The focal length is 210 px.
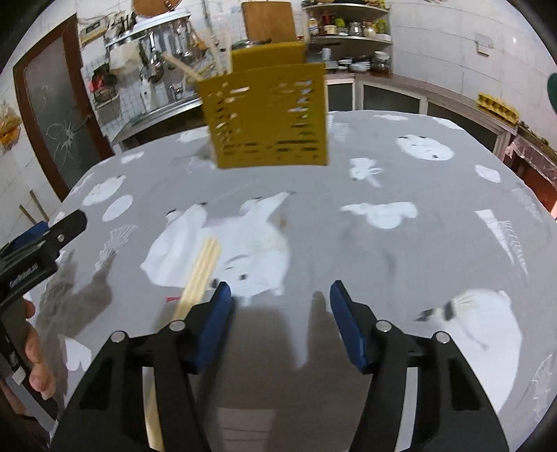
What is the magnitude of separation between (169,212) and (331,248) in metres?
0.19

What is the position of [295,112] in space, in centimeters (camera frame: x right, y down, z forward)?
(1.9, -13.2, 21.8)

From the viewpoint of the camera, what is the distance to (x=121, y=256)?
189mm

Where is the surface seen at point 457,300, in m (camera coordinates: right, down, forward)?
(0.135, 0.055, 0.114)

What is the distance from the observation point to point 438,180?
0.697ft

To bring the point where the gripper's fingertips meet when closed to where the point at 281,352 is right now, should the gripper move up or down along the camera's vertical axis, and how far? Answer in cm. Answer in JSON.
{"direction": "down", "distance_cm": 4.1}

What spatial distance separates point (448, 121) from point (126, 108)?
1.71m

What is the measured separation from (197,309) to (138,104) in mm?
1601

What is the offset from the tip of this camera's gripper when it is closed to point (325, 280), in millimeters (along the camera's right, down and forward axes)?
(32, 1, 19)

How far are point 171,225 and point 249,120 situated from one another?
152 millimetres

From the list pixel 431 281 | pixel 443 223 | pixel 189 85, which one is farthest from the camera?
pixel 189 85

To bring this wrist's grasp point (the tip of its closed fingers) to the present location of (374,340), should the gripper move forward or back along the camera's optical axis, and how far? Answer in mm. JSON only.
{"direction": "back", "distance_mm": 63}

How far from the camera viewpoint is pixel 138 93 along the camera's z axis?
1.00 m

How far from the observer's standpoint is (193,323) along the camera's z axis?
0.250ft

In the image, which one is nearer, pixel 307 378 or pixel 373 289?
pixel 307 378

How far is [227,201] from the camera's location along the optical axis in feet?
0.75

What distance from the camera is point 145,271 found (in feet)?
0.56

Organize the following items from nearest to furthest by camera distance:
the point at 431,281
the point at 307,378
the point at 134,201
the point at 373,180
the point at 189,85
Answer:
the point at 307,378 → the point at 431,281 → the point at 373,180 → the point at 134,201 → the point at 189,85

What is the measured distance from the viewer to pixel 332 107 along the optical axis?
123.4cm

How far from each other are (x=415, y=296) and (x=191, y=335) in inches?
5.67

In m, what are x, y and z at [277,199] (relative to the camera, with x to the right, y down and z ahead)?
(-0.002, -0.030, 0.220)

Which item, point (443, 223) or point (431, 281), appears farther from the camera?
point (443, 223)

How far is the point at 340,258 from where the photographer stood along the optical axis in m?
0.16

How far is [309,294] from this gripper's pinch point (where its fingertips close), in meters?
0.03

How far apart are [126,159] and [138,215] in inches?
11.42

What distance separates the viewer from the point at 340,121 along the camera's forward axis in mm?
355
